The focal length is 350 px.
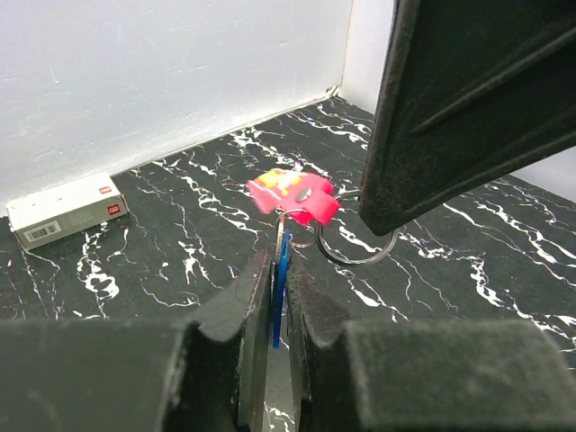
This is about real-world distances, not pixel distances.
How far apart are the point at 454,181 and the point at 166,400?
100 millimetres

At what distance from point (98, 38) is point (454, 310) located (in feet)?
1.67

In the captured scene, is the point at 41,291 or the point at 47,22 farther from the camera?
the point at 47,22

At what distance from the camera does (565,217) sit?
45.0cm

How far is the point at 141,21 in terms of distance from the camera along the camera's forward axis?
1.487 ft

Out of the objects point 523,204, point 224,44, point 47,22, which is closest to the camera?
point 47,22

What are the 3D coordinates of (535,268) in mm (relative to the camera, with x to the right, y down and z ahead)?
(279, 55, 382)

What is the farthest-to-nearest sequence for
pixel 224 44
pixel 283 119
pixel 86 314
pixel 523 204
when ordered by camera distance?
1. pixel 283 119
2. pixel 224 44
3. pixel 523 204
4. pixel 86 314

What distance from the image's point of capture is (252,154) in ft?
1.79

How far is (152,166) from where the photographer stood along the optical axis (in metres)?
0.51

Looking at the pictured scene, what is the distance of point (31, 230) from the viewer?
1.219ft

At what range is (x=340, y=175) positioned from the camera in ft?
1.66

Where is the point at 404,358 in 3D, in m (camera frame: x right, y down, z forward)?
(0.012, 0.013, 0.033)

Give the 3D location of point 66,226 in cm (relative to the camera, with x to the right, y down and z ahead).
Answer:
(-24.2, 0.9, 39.3)

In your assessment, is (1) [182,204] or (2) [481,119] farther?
(1) [182,204]

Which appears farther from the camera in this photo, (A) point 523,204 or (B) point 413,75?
(A) point 523,204

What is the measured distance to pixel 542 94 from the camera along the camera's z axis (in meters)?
0.09

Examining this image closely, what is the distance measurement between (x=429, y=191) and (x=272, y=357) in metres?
0.23

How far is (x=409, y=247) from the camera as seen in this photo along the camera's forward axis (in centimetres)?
40.1

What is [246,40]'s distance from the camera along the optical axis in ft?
1.86

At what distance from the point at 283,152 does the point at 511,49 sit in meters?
0.47

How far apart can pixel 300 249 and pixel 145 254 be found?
0.17 metres

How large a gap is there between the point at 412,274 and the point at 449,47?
31.3 centimetres
